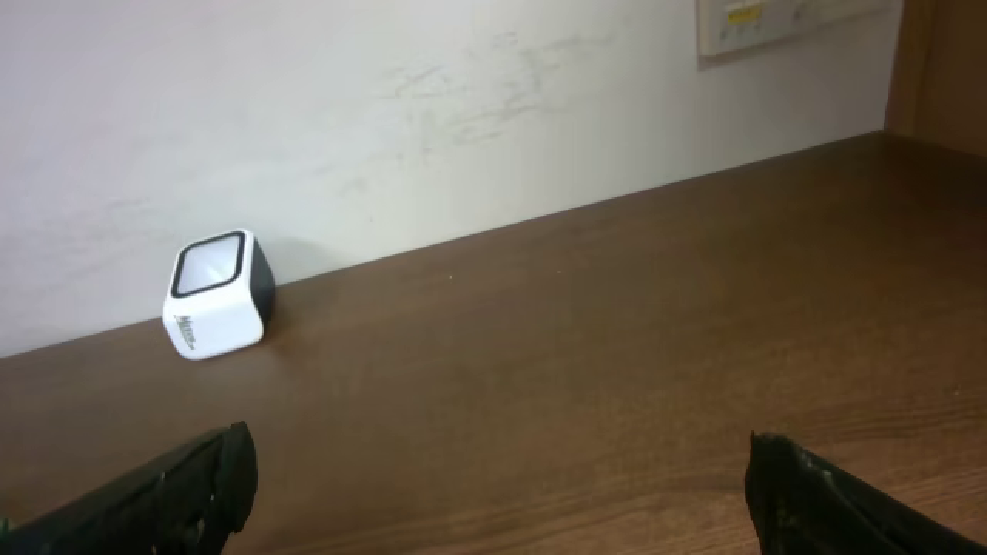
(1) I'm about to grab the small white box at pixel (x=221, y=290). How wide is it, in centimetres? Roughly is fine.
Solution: 11cm
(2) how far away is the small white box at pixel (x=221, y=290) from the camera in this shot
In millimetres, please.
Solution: 497mm
